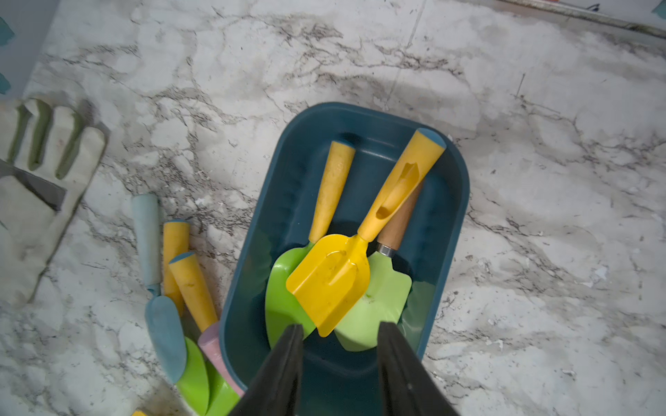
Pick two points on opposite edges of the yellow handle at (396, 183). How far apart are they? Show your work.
Real size ~ 2.2 cm
Opposite edges: (388, 177), (410, 193)
Size in the image = sqrt((410 - 388)**2 + (193 - 177)**2) = 27 px
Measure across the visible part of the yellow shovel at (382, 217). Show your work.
Real size ~ 18.1 cm
Opposite edges: (304, 310), (445, 144)
Size in the image = sqrt((445 - 304)**2 + (310 - 144)**2) = 218 px
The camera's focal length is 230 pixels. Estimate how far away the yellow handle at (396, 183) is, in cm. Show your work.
Depth = focal length * real size / size in the image = 230 * 2.2 / 27 = 18.7 cm
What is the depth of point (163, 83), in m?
0.31
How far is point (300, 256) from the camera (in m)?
0.24
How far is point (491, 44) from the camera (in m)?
0.25
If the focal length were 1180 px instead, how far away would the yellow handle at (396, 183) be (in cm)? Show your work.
Depth = focal length * real size / size in the image = 1180 * 2.2 / 27 = 96.1 cm
